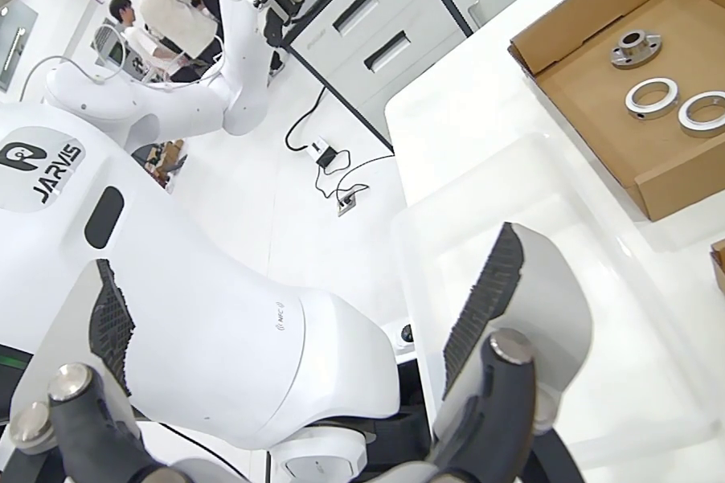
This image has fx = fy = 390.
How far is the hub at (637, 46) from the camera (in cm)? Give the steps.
Physical span: about 5.9 cm
Edge pixels: (612, 62), (658, 34)
Apparent span = sqrt((658 - 612)^2 + (62 - 34)^2) = 54 px
Depth = focal length * physical span / apparent span = 390 * 5.9 / 54 = 42.6 cm
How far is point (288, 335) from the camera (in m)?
0.463
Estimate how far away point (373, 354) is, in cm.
54.5
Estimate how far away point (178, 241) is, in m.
0.401
